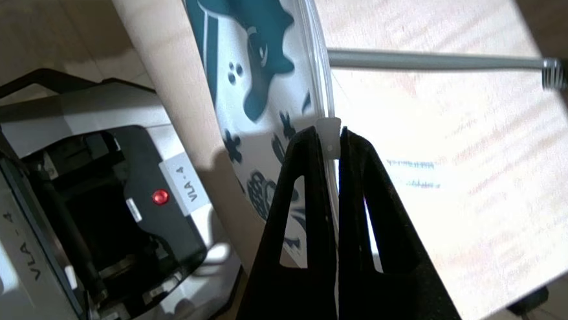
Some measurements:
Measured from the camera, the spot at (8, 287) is 32 cm away.
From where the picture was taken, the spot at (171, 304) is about 76 cm away.
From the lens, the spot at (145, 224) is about 77 cm away.
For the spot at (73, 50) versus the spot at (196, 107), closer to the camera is the spot at (196, 107).
